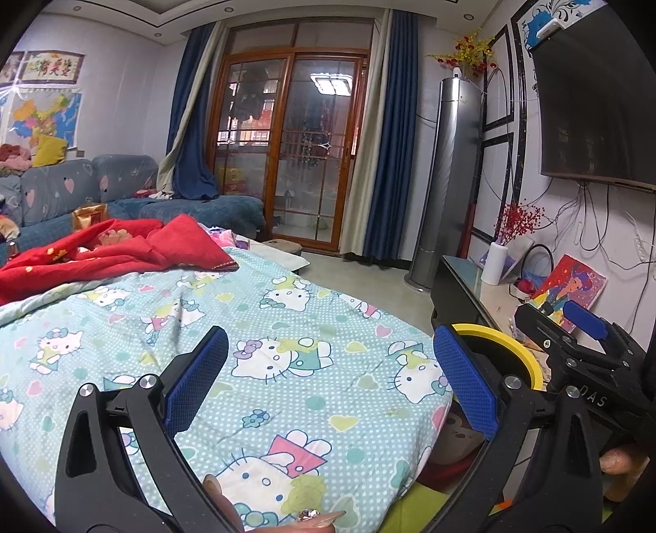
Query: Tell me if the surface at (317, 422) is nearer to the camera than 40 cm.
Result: Yes
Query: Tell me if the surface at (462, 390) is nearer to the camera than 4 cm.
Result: No
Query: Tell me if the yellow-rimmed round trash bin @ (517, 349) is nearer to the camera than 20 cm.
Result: No
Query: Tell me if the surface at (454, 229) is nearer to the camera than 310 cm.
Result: Yes
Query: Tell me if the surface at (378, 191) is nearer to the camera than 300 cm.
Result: Yes
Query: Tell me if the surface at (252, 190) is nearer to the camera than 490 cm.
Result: Yes
